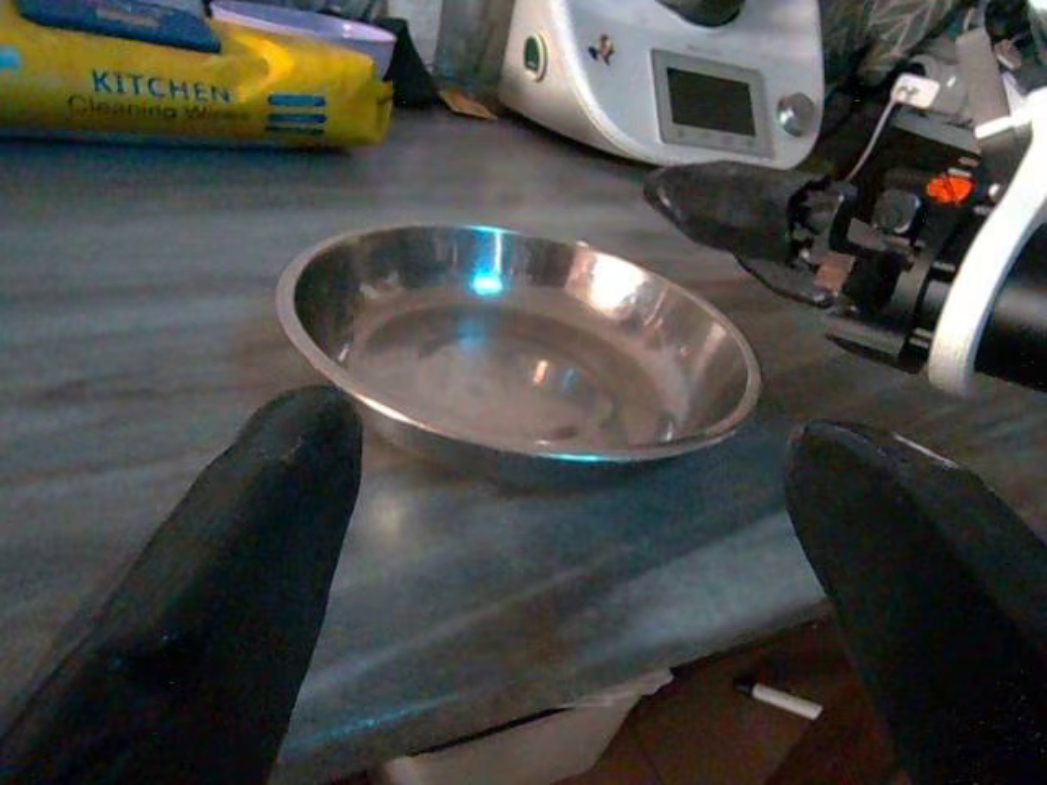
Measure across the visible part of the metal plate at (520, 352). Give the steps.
True span ≈ 14.2 cm
Opposite edges: (280, 317), (758, 387)
Span in the image = √((758 - 280)² + (387 - 317)²) = 483 px
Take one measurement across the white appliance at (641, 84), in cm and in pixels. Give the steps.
True span ≈ 29.2 cm
Opposite edges: (501, 84), (823, 84)
Span in the image = 823 - 501 = 322 px
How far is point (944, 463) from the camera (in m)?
0.082
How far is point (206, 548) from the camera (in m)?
0.063
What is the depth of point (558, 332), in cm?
26.4
